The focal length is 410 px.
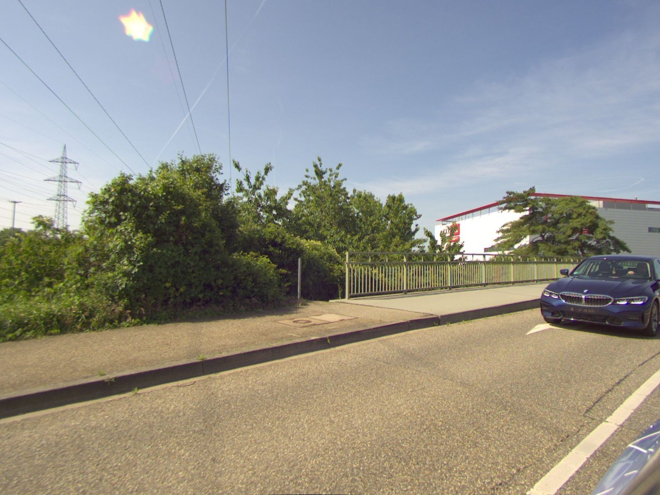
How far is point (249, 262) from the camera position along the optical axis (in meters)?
9.05

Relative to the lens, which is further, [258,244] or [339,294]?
[339,294]

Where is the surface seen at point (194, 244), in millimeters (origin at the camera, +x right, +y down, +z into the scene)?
(-2754, -49, 8157)

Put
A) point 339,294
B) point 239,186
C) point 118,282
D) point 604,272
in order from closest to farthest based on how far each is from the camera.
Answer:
1. point 118,282
2. point 604,272
3. point 339,294
4. point 239,186

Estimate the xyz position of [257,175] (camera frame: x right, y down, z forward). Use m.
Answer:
(-2.83, -2.67, 15.70)

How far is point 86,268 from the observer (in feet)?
24.4

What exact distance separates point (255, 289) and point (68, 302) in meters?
3.53

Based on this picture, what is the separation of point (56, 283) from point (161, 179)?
2838 millimetres

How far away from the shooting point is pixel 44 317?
6.10 m

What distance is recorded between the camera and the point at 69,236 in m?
8.88

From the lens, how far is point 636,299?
754 cm

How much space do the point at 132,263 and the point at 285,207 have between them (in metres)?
9.51

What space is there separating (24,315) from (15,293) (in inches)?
62.1

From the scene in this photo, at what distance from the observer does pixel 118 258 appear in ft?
23.9

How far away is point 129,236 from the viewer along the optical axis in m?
7.21

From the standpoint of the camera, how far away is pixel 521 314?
9.73m

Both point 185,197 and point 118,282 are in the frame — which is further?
point 185,197

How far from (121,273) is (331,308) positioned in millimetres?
4208

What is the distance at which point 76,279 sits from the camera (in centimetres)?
708

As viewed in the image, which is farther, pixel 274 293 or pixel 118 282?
pixel 274 293

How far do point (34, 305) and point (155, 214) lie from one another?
2.47m

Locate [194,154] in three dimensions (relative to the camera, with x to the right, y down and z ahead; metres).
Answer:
(-3.71, -2.46, 11.02)

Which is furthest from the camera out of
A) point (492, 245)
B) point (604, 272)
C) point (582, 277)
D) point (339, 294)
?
point (492, 245)
